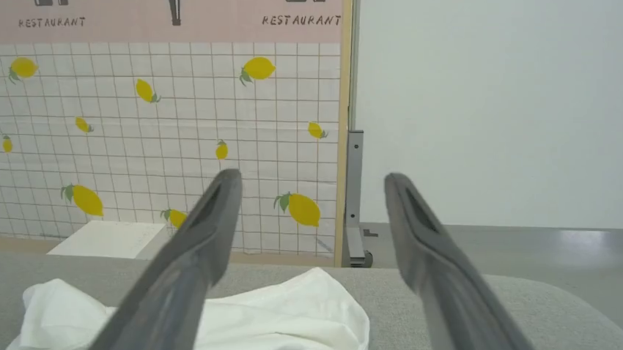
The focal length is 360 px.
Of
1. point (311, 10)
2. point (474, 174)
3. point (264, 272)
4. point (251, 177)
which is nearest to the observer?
point (264, 272)

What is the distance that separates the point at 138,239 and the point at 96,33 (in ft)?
1.71

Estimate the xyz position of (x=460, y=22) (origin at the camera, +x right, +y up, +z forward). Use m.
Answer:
(0.400, 0.410, 0.950)

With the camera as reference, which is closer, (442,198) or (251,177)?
(251,177)

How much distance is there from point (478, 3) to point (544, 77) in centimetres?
28.0

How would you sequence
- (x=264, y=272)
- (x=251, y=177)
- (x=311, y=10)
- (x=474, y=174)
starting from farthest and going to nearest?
(x=474, y=174), (x=251, y=177), (x=311, y=10), (x=264, y=272)

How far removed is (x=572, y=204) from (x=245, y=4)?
1.11 m

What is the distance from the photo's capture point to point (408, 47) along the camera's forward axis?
0.98m

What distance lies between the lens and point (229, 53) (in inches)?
32.43

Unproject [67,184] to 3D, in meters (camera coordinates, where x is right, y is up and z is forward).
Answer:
(-0.676, -0.026, 0.974)

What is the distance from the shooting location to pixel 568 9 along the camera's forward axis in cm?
92.6

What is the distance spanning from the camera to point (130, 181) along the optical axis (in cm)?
96.0

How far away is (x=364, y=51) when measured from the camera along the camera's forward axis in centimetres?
98.8

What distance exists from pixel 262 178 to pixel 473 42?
676 mm

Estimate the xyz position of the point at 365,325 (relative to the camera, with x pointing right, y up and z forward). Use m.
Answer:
(0.049, -0.138, 0.344)

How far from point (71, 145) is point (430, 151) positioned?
1006mm

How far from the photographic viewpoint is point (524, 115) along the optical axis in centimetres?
103.4

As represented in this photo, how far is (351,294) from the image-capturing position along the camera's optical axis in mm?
408

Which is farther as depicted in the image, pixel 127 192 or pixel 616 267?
pixel 616 267

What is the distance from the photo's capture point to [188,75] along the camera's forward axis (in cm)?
84.7

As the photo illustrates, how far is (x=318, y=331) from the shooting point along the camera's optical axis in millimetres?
343

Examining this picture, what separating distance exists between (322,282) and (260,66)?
57.9 centimetres
